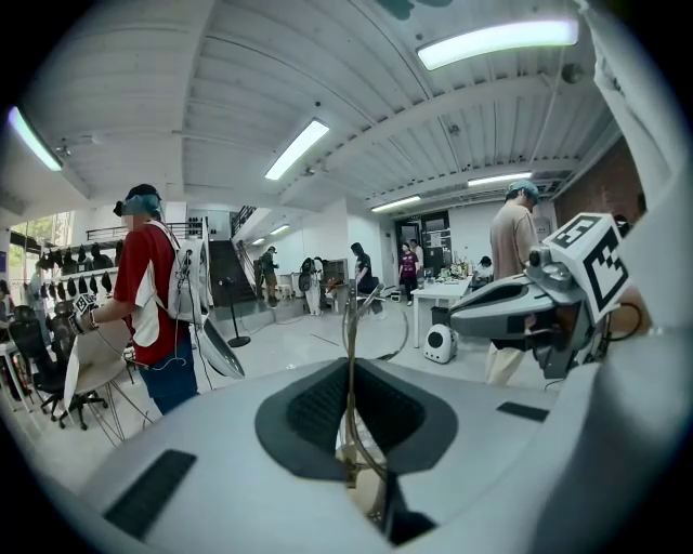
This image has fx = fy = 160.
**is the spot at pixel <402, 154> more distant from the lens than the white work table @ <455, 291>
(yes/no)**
Yes

